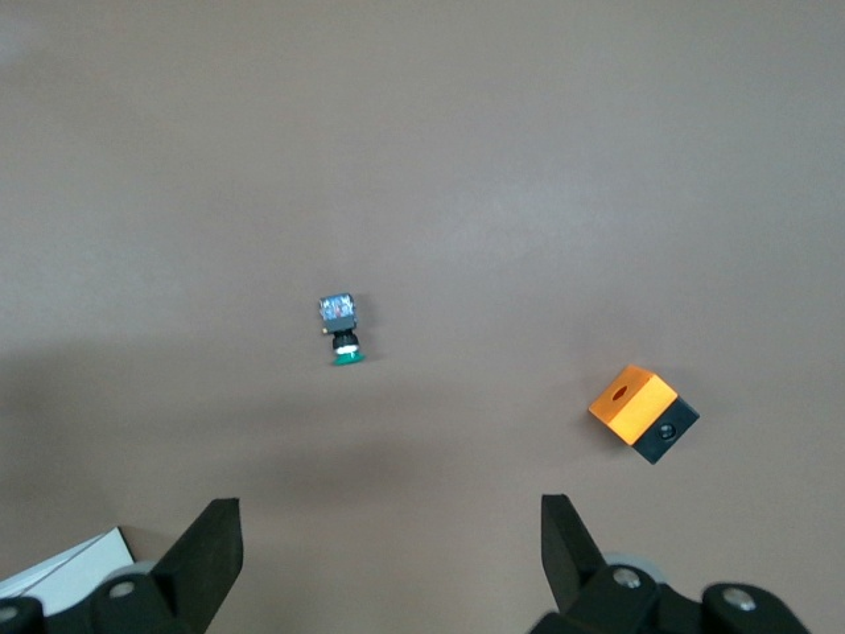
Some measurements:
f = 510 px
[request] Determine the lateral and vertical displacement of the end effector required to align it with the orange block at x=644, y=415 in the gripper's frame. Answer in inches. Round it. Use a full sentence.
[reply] The sideways and vertical offset from the gripper's axis to the orange block at x=644, y=415 is 9 in right and 3 in down.
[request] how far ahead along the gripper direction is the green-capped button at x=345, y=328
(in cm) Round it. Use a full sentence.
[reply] The approach depth from the fingertips to the green-capped button at x=345, y=328 is about 42 cm.
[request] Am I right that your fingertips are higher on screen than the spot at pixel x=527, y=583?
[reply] Yes.
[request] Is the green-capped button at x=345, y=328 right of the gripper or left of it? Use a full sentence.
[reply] To center on the green-capped button at x=345, y=328, the arm must translate left.
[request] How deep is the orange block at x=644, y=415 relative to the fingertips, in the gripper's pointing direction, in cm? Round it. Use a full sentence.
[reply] For the fingertips to be even with the orange block at x=644, y=415, the arm must advance 35 cm.
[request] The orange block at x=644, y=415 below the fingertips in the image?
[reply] No.
